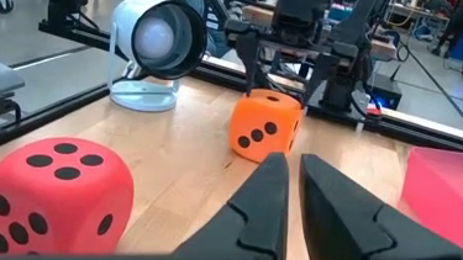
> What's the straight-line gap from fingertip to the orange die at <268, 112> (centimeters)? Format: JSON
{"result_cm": 41}
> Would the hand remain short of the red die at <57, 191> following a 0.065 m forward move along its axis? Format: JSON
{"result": true}
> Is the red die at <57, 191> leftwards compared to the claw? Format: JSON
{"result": true}
